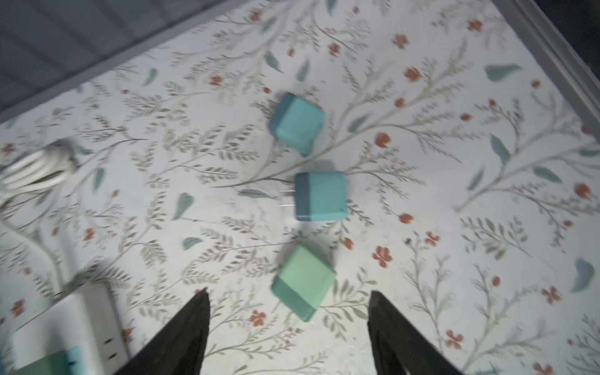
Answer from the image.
The fingertips would come level with the white power strip at (78, 326) after a forward move of 55 mm.
The side offset from the fingertips to the plug at (297, 120) works out to 10 mm right.
To be level with the plug at (297, 120), the gripper must still advance 143 mm.
To line the gripper up with the white power strip at (78, 326), it should move 189 mm left and 107 mm down.
